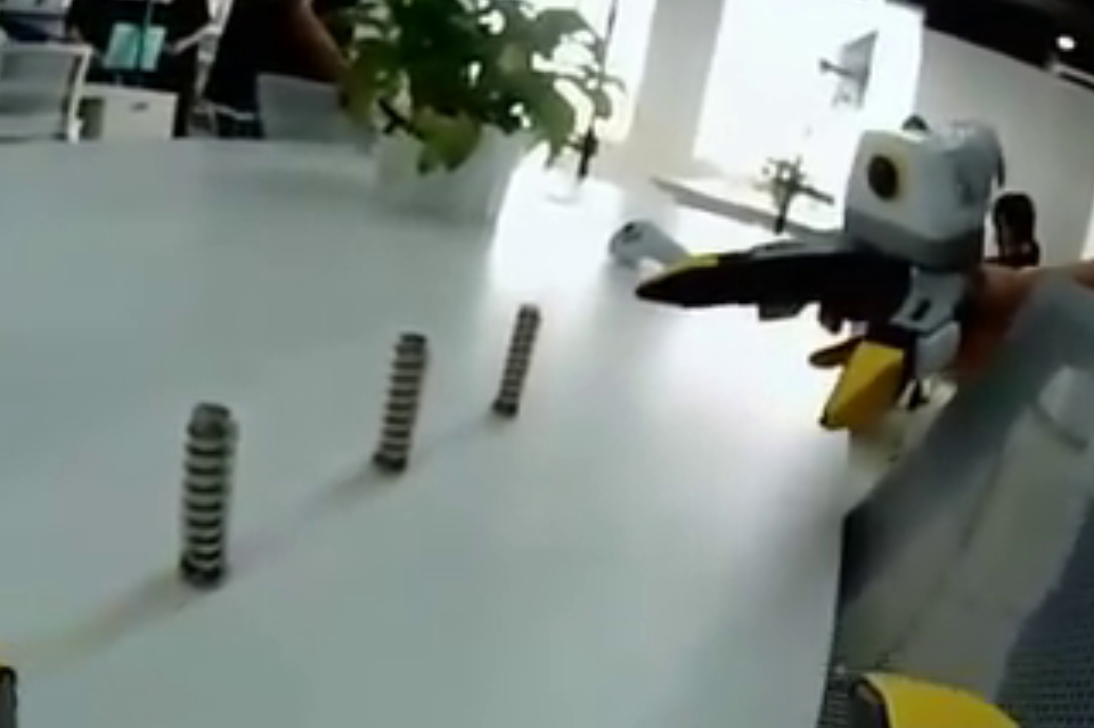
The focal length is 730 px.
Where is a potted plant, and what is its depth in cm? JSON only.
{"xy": [470, 80], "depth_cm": 83.8}
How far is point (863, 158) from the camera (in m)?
0.324
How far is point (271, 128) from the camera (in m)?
1.523
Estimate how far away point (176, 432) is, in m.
0.296
